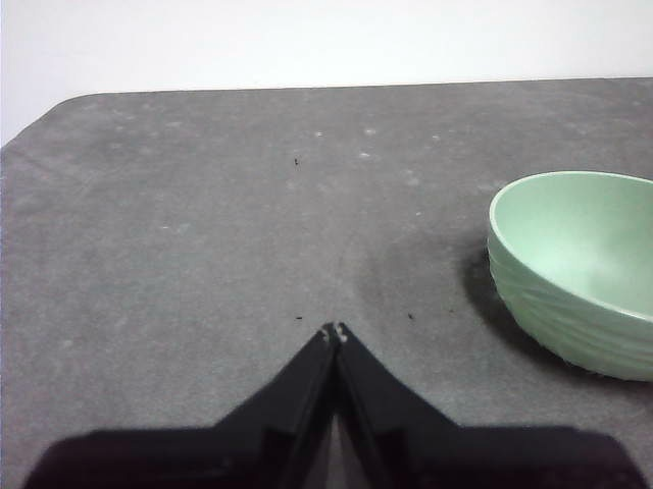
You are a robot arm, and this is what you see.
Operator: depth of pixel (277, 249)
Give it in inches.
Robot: Close to 14.7 inches.
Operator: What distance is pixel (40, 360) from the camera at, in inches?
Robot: Roughly 11.0 inches.
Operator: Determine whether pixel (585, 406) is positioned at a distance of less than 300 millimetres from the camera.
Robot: yes
